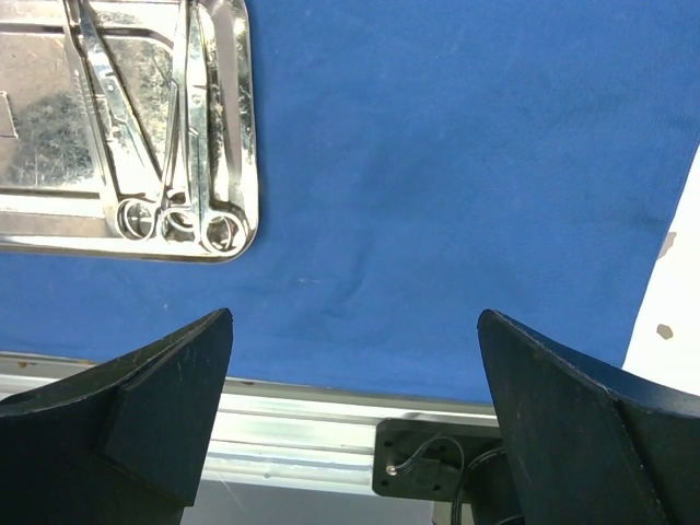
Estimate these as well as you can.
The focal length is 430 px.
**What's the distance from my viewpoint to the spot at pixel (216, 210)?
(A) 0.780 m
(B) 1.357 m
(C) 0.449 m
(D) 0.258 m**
D

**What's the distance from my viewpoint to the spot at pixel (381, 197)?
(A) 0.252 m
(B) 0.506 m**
A

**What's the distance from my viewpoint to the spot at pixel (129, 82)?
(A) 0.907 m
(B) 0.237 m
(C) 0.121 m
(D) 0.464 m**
B

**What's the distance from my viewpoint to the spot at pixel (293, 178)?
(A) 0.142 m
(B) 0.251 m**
B

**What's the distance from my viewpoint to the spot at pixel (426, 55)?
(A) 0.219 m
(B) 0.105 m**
A

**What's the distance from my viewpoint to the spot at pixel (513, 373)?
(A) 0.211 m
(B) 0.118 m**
B

